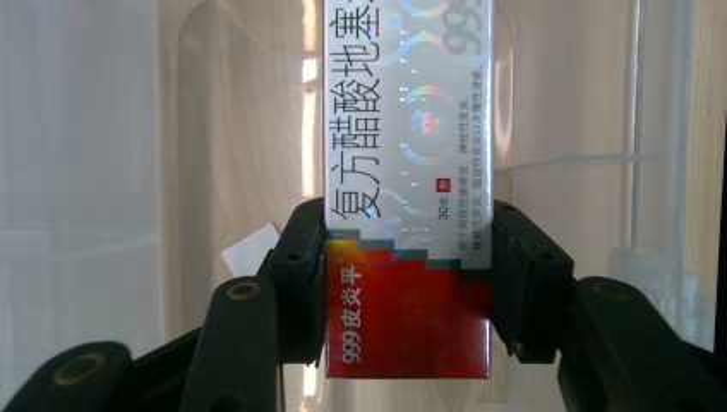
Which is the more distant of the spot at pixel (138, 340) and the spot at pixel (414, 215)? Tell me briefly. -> That would be the spot at pixel (138, 340).
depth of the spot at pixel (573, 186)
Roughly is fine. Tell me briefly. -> It's about 19 cm away.
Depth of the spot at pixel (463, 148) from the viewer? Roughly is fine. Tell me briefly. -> That's 8 cm.
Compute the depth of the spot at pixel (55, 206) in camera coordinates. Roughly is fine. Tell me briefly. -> Roughly 21 cm from the viewpoint.
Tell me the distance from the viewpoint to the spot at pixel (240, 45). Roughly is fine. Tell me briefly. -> Approximately 19 cm.
